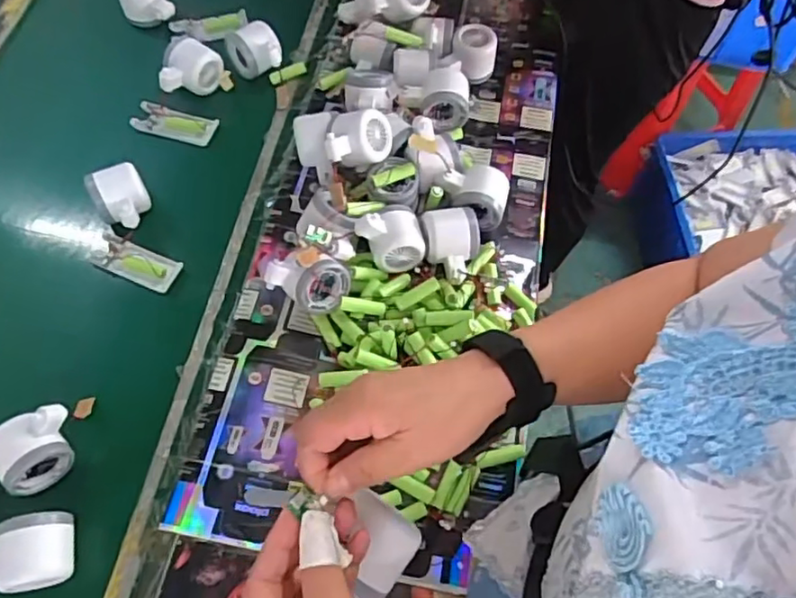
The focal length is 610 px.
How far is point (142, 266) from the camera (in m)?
0.68
